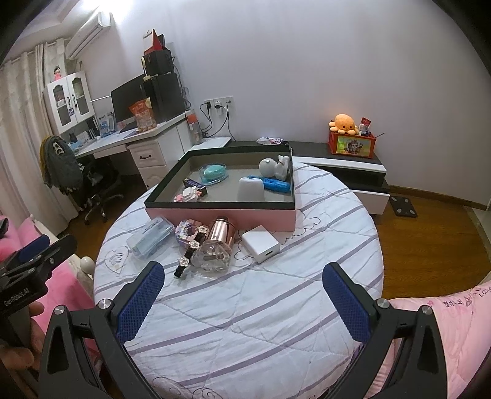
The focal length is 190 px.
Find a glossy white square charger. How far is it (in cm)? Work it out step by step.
Pixel: (261, 244)
Endpoints: (247, 251), (272, 236)
Size in the image = sqrt((272 - 247)^2 + (251 - 236)^2) = 29 px
Actual size: about 4.4 cm
Distance from the camera = focal length * actual size / size in the image = 190 * 4.4 / 29 = 28.8 cm
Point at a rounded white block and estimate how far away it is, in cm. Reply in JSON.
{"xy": [251, 189], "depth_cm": 33.2}
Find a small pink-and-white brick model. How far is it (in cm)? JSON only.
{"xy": [188, 194], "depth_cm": 37.6}
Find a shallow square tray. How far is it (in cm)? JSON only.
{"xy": [220, 213], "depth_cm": 30.8}
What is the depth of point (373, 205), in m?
1.085
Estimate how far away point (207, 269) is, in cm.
26.7
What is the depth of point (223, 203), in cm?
29.9
